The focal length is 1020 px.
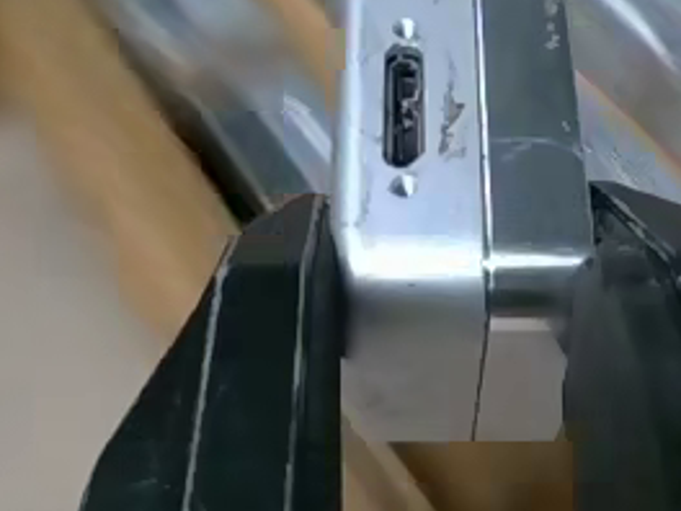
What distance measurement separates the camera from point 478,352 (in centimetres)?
9.2

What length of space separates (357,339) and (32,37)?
142 mm

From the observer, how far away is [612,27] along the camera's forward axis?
0.754ft

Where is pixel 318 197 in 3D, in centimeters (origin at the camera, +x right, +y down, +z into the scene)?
(-0.2, -0.6, 9.5)

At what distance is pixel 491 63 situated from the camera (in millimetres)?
95

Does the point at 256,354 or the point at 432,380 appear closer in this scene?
the point at 256,354

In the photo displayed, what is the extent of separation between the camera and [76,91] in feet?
0.657

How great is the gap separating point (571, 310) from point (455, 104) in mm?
21

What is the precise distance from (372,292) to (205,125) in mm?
115

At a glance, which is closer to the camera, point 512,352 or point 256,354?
point 256,354

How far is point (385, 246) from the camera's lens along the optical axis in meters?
0.086

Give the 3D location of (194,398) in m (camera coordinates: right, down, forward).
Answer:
(-0.009, 0.009, 0.068)

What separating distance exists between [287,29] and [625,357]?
0.153m

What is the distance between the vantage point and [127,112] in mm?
199

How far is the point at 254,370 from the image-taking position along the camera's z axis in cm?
6.9

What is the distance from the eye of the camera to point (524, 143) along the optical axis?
9.0 cm

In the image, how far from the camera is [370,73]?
0.094 m

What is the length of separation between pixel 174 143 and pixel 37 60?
3.5 cm

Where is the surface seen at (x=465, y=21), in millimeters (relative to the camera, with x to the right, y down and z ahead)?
(12, -23, 97)
